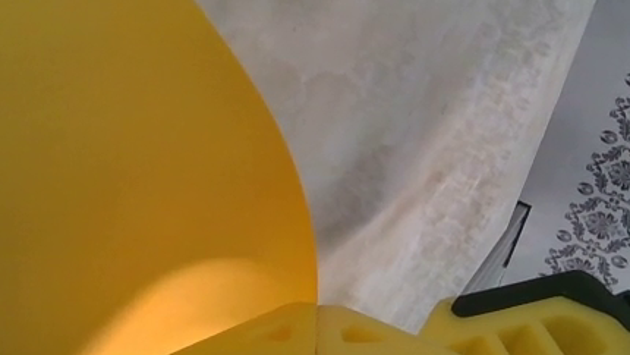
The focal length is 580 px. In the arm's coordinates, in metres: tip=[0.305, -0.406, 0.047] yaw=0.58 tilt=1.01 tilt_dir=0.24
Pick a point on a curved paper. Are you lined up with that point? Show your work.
Curved paper: pixel (69, 154)
Spot straight below the gripper: (210, 264)
Error right in the picture ≈ -0.014 m
Error up in the picture ≈ 0.038 m
Picture right, in the arm's axes = (cos(yaw), sin(yaw)) = (cos(0.58), sin(0.58)) = (0.836, 0.548)
Picture up, in the arm's axes = (-sin(yaw), cos(yaw)) = (-0.548, 0.836)
Move = error right · picture right + error up · picture up = -0.014 · (0.836, 0.548) + 0.038 · (-0.548, 0.836) = (-0.033, 0.024) m
Goal = tip + move = (0.305, -0.406) + (-0.033, 0.024) = (0.272, -0.382) m
Length of the move = √((-0.033)² + 0.024²) = 0.041 m
Lined up (within 0.02 m)? 0.041 ≥ 0.02, so no
